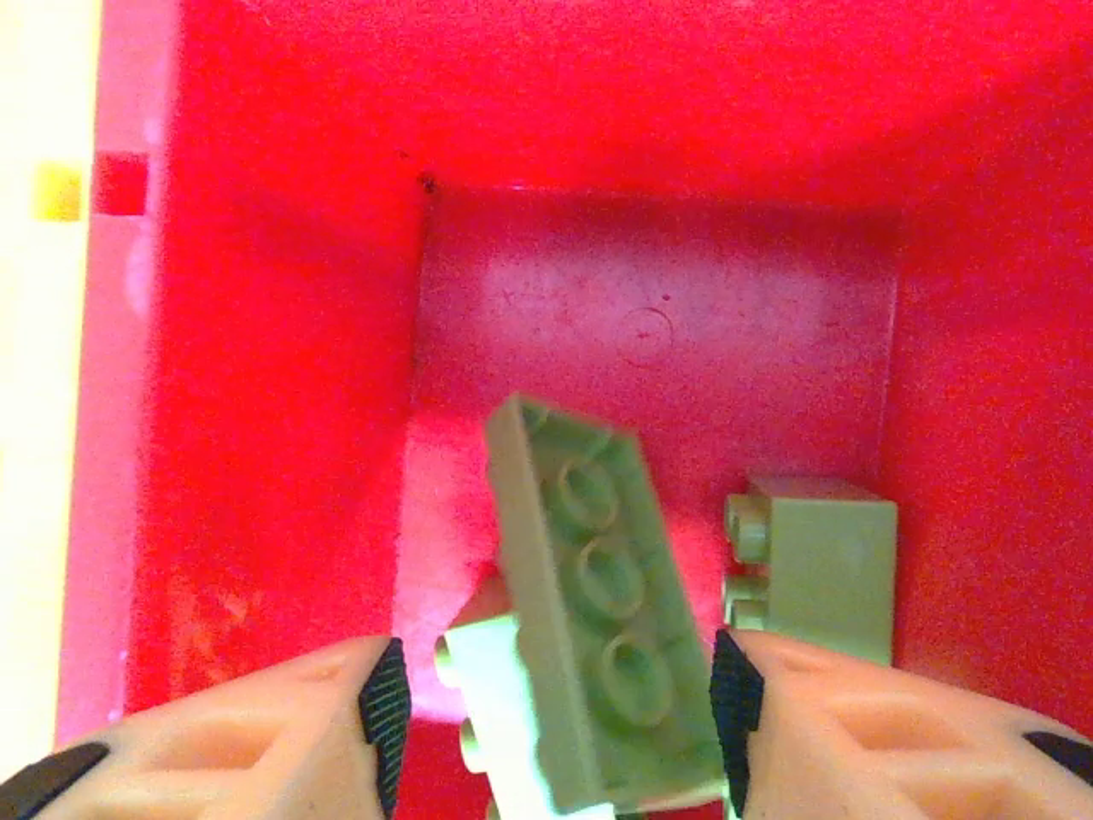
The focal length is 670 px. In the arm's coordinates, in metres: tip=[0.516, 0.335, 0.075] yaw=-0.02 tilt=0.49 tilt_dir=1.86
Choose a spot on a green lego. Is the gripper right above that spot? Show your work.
Green lego: at (608, 644)
Going straight down, the gripper lands at: (561, 659)
Offset right in the image ~ 0.006 m
Offset up in the image ~ 0.001 m
Image right, in the arm's axes = (cos(yaw), sin(yaw)) = (cos(-0.02), sin(-0.02)) = (1.000, -0.020)
Image up, in the arm's axes = (-sin(yaw), cos(yaw)) = (0.020, 1.000)
Move = offset right * image right + offset up * image up = 0.006 * (1.000, -0.020) + 0.001 * (0.020, 1.000) = (0.006, 0.001) m
Goal = tip + move = (0.516, 0.335) + (0.006, 0.001) = (0.522, 0.336) m
Length of the move = sqrt(0.006**2 + 0.001**2) = 0.006 m
Lined up (within 0.02 m)? 0.006 < 0.02, so yes
